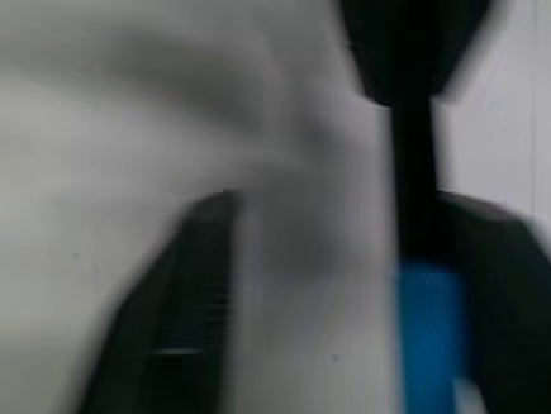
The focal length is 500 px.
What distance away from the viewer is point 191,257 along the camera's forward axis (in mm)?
77

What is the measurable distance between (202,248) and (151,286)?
0.010 metres

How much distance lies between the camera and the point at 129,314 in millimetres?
69

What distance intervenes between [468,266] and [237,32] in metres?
0.117

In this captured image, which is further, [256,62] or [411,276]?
[256,62]

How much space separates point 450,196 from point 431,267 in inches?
0.75

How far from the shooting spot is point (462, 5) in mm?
78

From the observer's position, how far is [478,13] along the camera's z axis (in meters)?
0.077

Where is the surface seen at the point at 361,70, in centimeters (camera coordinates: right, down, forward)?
(1.6, -2.6, 9.4)

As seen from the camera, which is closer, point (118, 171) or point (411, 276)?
point (411, 276)

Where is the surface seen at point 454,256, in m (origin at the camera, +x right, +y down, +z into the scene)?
(0.030, 0.008, 0.085)

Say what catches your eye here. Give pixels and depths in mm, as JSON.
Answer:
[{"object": "cap", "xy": [431, 363], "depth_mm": 84}]

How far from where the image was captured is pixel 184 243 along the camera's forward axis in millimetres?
80

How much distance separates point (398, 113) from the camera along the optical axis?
0.095 meters

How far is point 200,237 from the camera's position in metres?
0.082

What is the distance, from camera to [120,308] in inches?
2.82

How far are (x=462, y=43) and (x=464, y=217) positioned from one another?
0.029 meters
